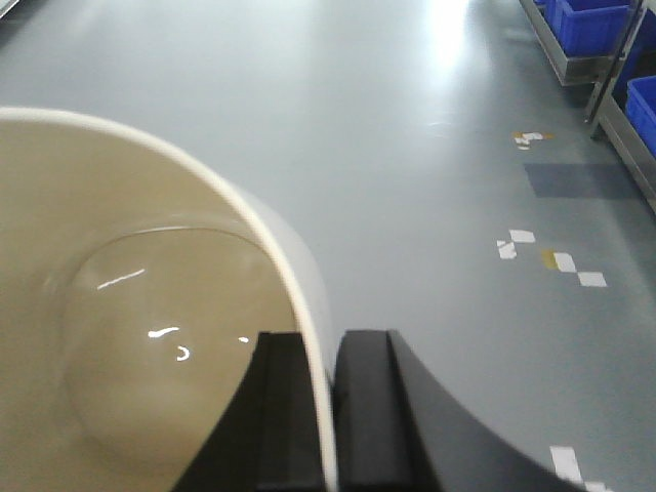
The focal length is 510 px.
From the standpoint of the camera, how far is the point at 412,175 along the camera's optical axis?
1684mm

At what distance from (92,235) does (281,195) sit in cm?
144.8

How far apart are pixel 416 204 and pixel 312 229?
34.0 centimetres

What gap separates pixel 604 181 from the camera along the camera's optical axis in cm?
164.2

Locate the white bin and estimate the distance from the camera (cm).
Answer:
(123, 308), 20.2 cm

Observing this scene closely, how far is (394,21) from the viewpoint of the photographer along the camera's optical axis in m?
2.623

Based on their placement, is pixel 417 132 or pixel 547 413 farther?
pixel 417 132

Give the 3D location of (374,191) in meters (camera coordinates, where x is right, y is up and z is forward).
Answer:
(0.150, 0.119, 1.634)

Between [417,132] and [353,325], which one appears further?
[417,132]

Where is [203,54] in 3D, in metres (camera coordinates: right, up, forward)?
(-0.581, 0.810, 2.388)

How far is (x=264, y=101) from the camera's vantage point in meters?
2.055

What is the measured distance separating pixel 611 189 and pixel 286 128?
1.118 metres

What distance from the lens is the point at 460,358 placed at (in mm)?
1218

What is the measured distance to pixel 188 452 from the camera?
0.196 metres

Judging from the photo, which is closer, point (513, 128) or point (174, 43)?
point (513, 128)

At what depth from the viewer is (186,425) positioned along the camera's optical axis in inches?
7.87

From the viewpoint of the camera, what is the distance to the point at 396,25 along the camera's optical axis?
8.550 feet

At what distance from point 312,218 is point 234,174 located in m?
0.363
